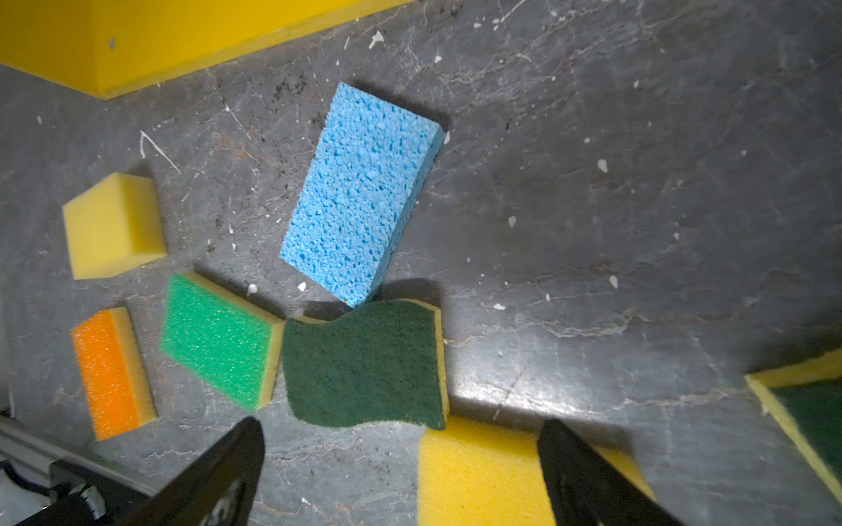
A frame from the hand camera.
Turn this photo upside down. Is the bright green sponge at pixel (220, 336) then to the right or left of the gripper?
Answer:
Right
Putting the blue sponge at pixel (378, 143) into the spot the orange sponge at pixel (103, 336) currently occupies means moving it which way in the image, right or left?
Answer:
Left
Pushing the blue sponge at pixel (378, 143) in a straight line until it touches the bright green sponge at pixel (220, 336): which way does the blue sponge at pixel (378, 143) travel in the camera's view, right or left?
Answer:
Left
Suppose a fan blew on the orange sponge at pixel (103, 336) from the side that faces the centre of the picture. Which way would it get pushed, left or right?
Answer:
Left
